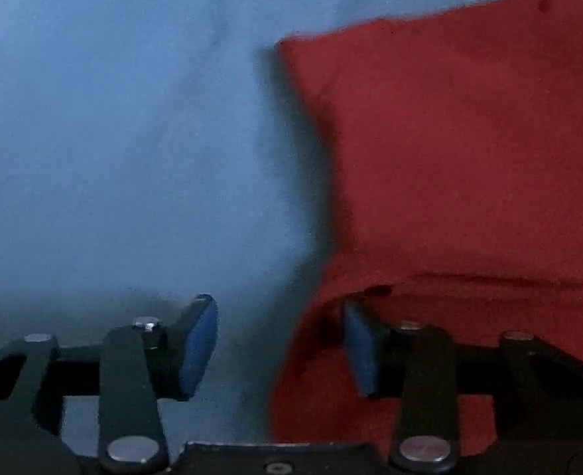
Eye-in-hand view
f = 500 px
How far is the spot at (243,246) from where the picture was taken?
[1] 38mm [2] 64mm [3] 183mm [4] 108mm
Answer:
[3]
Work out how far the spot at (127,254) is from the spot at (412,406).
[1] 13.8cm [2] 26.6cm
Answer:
[1]
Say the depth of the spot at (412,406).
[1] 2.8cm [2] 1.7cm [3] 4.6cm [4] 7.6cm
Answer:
[4]
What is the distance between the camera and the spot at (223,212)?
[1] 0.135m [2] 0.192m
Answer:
[2]
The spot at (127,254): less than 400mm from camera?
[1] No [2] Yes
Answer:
[2]
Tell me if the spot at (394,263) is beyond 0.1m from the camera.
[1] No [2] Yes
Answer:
[2]
